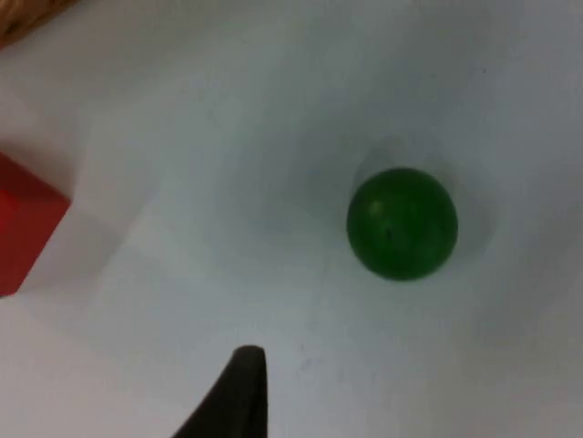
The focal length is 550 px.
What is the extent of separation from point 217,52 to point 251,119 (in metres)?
0.033

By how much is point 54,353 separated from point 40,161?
86 mm

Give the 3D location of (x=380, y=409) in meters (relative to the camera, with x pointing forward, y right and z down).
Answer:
(0.251, 0.040, 0.078)

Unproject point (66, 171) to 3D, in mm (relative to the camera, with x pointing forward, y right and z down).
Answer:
(248, -100, -28)

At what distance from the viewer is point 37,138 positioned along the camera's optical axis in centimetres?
24.8

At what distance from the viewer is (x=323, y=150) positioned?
0.247 metres

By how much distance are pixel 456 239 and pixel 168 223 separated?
12.4 centimetres

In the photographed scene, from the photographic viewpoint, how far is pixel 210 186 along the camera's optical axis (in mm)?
248

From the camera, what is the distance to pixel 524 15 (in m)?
0.245

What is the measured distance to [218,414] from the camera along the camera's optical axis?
3.39 inches

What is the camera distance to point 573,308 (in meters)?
0.249

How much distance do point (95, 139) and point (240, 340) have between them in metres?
0.111

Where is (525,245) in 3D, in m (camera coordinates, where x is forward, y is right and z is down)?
(0.248, 0.104, 0.004)

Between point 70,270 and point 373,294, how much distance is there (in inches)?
5.35

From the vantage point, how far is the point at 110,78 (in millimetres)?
247

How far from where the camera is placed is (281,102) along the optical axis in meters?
0.247

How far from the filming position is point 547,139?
0.808 feet

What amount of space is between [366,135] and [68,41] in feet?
0.452
